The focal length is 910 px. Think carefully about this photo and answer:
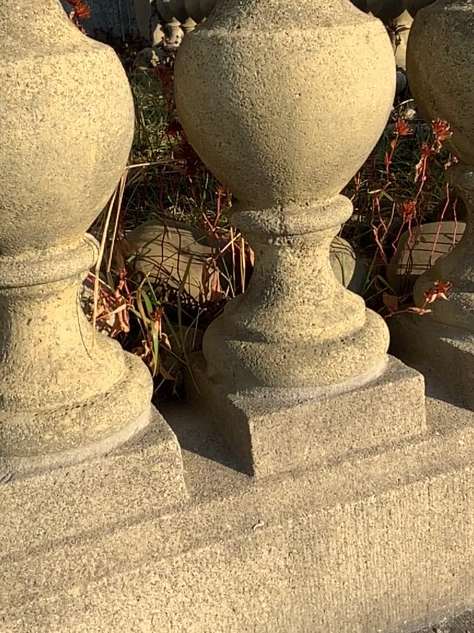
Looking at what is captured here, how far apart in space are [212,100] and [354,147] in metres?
0.13

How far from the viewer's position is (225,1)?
0.78 metres

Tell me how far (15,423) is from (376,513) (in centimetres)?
36

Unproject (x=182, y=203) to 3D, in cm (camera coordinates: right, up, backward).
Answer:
(-6, 12, -100)

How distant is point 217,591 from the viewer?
2.76 feet

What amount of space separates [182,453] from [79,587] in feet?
0.51

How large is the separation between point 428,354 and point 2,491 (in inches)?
18.8

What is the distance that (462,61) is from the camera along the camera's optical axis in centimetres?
86

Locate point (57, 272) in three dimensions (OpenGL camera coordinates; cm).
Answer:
(-15, 4, -78)

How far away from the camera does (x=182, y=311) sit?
1.02 meters

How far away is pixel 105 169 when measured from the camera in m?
0.75

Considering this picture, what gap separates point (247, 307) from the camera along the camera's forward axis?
89cm

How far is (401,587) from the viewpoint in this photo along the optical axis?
930 mm

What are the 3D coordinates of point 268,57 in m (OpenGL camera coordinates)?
(0.03, 0.22, -0.75)

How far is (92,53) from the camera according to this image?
715mm

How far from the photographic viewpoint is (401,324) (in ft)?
3.35

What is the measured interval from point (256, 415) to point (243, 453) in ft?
0.15
